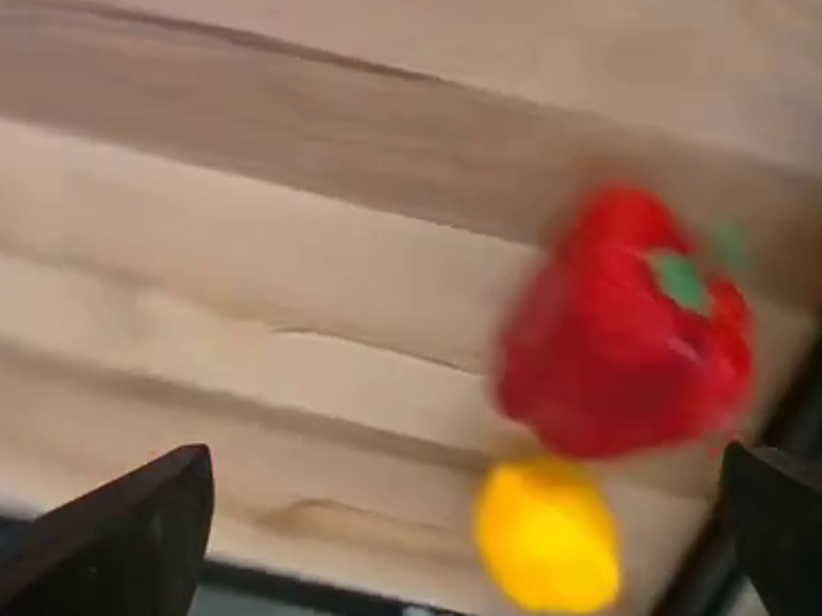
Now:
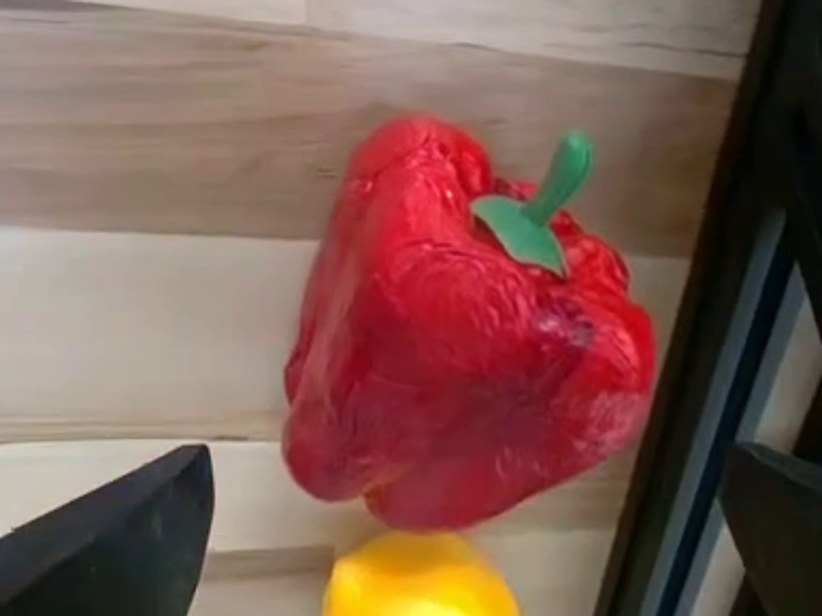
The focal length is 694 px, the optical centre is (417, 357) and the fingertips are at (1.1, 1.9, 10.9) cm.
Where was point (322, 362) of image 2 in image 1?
[531, 335]
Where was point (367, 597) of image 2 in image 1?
[515, 491]
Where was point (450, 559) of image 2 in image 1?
[578, 483]
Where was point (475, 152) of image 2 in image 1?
[665, 219]
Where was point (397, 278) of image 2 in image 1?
[590, 292]
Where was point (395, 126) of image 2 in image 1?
[612, 192]
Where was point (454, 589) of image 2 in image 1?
[576, 504]
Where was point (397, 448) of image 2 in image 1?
[562, 397]
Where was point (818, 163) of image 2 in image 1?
out of view
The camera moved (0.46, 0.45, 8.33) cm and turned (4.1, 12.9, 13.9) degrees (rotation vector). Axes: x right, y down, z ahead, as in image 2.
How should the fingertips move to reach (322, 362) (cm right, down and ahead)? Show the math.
Same point in image 1: (531, 335)
Lens distortion: small
Without the rotation = (531, 335) rotated by (-4.1, -12.9, -13.9) degrees = (373, 377)
Parallax in x = 373 - 322 = 51 px
Pixels from centre = 373 - 417 = -44 px
Depth = (focal length * move right - pixels from centre * move ahead) / parallax = (694 * 0.46 - (-44) * 8.33) / 51 = (319.24 - (-366.52)) / 51 = 685.76 / 51 = 13.4 cm
Right of the camera = (x - centre x) * depth / focal length = (322 - 417) * 13.4 / 694 = -1.8 cm
Down from the camera = (y - centre y) * depth / focal length = (362 - 357) * 13.4 / 694 = 0.1 cm
Offset = (right, down, depth) - fingertips = (-1.8, 0.1, 13.4) - (1.1, 1.9, 10.9) = (-2.9, -1.8, 2.5) cm
If I closed now, would that point be between the fingertips? no
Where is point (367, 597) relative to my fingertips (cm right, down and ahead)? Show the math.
Same point in image 1: (515, 491)
Lens distortion: small
Without the rotation = (515, 491) rotated by (-4.1, -12.9, -13.9) degrees = (395, 532)
Parallax in y = 532 - 597 = -65 px
Pixels from centre = 532 - 357 = 175 px
Depth = (focal length * move down - pixels from centre * move ahead) / parallax = (694 * 0.45 - 175 * 8.33) / (-65) = (312.3 - 1457.75) / (-65) = -1145.45 / (-65) = 17.6 cm
Right of the camera = (x - centre x) * depth / focal length = (367 - 417) * 17.6 / 694 = -1.3 cm
Down from the camera = (y - centre y) * depth / focal length = (597 - 357) * 17.6 / 694 = 6.1 cm
Offset = (right, down, depth) - fingertips = (-1.3, 6.1, 17.6) - (1.1, 1.9, 10.9) = (-2.4, 4.2, 6.7) cm
If I closed now, would that point be between the fingertips? no
